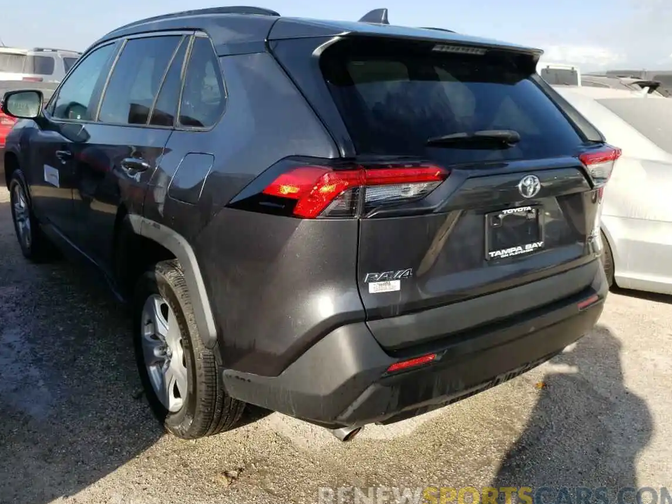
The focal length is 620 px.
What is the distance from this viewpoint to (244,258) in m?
2.15

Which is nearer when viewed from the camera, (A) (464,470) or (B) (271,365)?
(B) (271,365)

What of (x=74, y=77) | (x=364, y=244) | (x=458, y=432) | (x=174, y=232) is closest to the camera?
(x=364, y=244)

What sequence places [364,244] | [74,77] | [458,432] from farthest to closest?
[74,77]
[458,432]
[364,244]

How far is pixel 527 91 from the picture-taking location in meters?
2.75

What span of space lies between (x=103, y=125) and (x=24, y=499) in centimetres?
187

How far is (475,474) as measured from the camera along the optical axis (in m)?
2.69

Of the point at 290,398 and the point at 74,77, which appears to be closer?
the point at 290,398

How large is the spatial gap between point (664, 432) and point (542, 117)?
166 cm

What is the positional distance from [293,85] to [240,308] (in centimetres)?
80

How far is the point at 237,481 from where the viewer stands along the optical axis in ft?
8.60

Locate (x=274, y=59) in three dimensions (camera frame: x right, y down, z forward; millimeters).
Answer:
(-221, -698, 2250)

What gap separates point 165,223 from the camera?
2564 millimetres

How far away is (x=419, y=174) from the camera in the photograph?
2016mm

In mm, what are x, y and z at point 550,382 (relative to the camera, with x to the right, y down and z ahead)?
(1194, 726, 3489)

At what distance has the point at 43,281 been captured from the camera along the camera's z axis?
479cm

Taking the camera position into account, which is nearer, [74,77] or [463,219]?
[463,219]

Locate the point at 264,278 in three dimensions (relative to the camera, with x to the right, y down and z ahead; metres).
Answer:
(-0.24, 0.09, 2.10)

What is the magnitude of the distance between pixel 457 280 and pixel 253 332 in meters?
0.74

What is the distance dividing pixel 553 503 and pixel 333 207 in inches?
61.7

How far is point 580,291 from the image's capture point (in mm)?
2715

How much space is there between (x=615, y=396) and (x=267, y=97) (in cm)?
248

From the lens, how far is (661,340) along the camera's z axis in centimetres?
405
